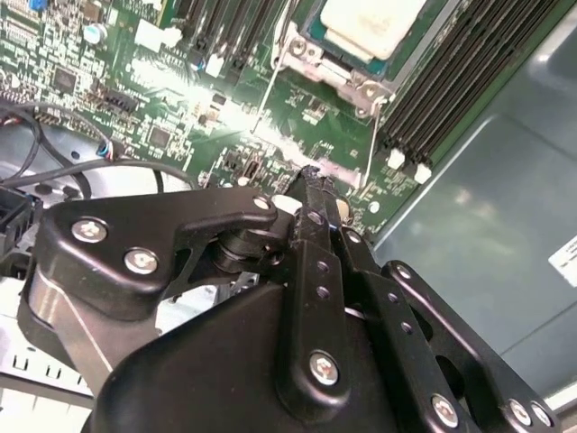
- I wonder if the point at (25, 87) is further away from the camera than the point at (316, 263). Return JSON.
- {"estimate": true}
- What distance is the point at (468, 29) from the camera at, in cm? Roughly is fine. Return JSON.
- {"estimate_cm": 18}
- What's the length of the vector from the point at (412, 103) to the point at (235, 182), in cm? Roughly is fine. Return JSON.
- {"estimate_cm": 12}
